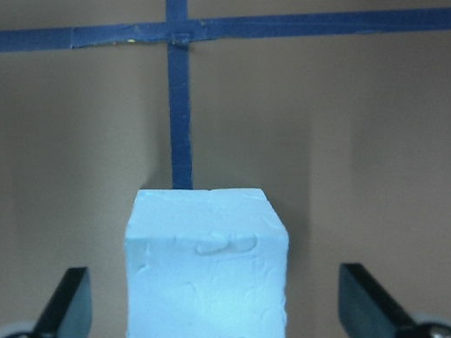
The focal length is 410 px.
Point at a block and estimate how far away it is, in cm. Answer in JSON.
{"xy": [206, 252], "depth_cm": 14.5}
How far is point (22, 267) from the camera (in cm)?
21.2
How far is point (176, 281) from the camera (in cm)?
14.7
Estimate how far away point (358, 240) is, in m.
0.20
